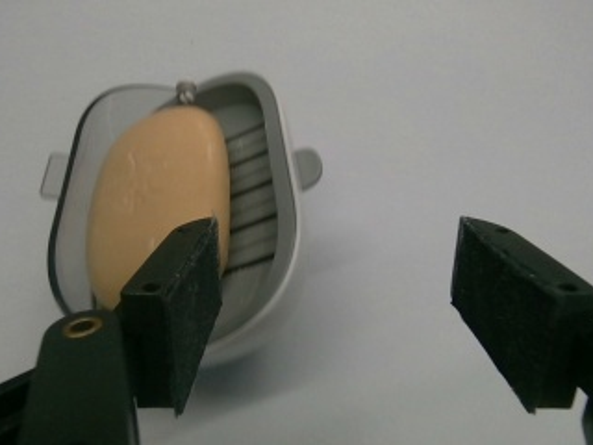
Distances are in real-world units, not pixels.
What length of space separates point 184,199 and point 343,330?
89 millimetres

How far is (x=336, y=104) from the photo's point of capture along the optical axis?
0.863ft

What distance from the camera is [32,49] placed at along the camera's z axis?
10.70 inches

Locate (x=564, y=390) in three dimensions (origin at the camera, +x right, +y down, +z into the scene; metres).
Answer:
(0.047, 0.029, 0.070)

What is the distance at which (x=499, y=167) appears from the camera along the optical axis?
24.2 cm

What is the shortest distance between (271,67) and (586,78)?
24.0 centimetres

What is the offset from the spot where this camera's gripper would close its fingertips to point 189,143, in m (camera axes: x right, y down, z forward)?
(-0.050, -0.038, 0.041)

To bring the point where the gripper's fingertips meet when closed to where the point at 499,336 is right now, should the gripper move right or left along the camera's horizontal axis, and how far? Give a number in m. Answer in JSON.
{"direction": "right", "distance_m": 0.032}

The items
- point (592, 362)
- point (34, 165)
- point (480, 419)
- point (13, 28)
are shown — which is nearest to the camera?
point (592, 362)

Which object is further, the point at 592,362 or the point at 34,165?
the point at 34,165

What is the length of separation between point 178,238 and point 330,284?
111 mm

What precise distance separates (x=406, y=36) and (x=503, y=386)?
0.870 ft

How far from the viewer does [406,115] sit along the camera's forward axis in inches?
10.35

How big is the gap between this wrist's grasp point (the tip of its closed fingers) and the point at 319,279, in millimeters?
79

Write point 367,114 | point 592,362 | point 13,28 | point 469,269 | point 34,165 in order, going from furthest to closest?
point 13,28
point 367,114
point 34,165
point 469,269
point 592,362

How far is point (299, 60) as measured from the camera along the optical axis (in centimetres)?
28.8

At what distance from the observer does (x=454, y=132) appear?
257 millimetres

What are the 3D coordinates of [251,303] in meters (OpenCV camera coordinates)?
(-0.015, 0.027, 0.136)

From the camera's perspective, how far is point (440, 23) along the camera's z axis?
1.099 feet

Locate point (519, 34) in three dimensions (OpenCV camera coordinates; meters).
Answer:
(0.187, -0.158, 0.335)

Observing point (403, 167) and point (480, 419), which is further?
point (403, 167)

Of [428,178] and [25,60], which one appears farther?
[25,60]

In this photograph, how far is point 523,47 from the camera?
12.75 inches

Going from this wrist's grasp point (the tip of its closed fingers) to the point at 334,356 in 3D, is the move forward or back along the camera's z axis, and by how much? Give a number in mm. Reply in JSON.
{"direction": "forward", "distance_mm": 55}

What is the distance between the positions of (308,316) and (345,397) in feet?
0.120

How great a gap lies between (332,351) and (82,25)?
29.0 centimetres

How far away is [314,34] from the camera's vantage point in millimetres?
310
